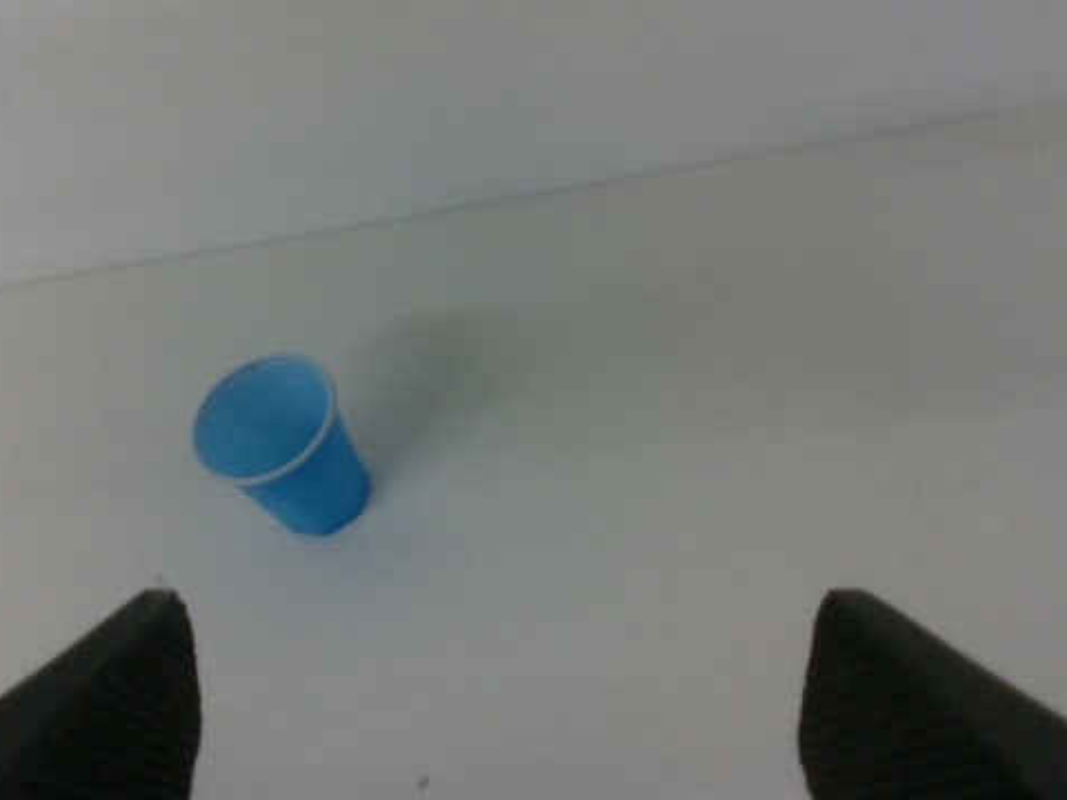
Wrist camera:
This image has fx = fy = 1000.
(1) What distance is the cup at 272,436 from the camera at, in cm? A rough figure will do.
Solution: 49 centimeters
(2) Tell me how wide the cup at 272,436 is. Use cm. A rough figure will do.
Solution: 6 centimeters
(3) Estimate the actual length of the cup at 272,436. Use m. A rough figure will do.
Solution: 0.09 meters
